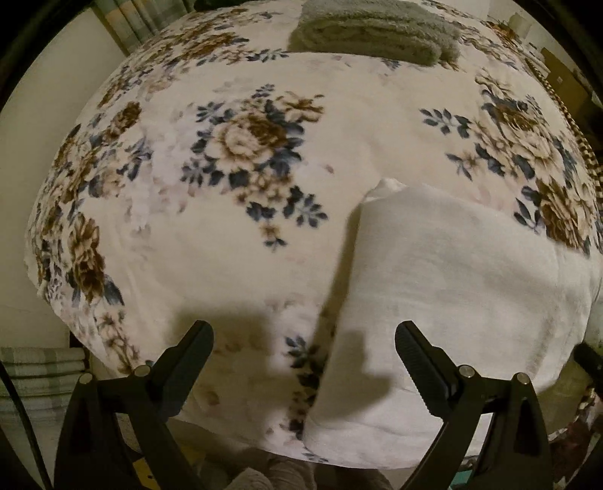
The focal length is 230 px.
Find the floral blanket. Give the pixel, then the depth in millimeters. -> x=188, y=225, 216 millimeters
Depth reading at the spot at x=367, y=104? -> It's roughly 234 millimeters from the lens.
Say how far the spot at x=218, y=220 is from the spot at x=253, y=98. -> I get 185 millimeters.
